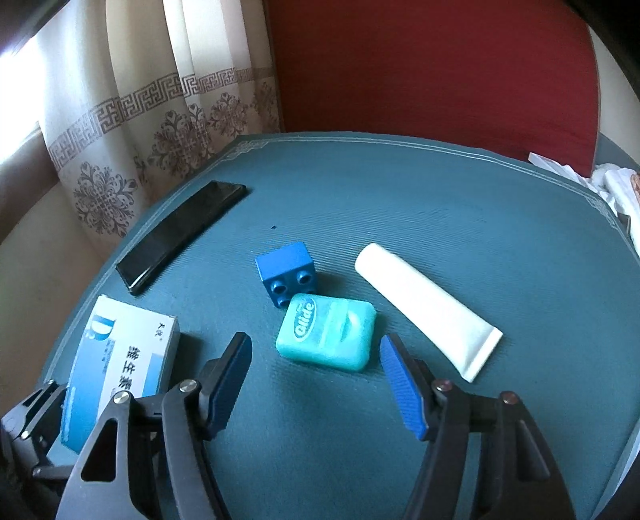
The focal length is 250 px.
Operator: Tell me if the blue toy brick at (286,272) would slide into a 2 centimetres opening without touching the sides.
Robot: no
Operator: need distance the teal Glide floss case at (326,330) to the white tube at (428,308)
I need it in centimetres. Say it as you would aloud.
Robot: six centimetres
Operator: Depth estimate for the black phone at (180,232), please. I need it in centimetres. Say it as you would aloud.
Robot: twenty-two centimetres
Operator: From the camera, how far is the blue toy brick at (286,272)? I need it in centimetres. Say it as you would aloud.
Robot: thirteen centimetres
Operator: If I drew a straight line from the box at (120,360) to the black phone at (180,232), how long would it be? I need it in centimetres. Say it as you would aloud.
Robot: fifteen centimetres
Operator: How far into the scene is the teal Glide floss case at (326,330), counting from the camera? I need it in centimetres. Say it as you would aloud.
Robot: twelve centimetres
